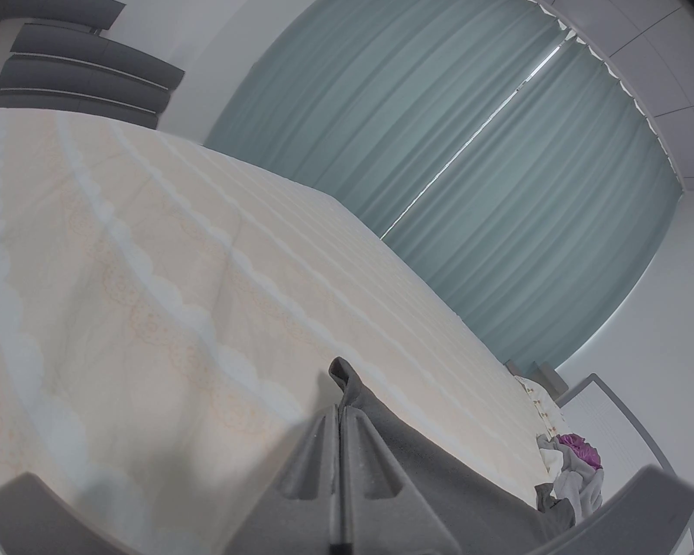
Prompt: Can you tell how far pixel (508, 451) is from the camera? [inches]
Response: 9.5 in.

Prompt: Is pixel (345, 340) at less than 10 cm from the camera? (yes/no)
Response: No.

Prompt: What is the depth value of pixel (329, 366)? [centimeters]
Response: 13.7 cm.

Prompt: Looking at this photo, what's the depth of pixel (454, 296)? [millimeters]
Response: 1377 mm.

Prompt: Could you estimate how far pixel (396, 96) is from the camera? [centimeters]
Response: 120.9 cm.

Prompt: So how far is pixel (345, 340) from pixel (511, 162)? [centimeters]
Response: 157.1 cm.

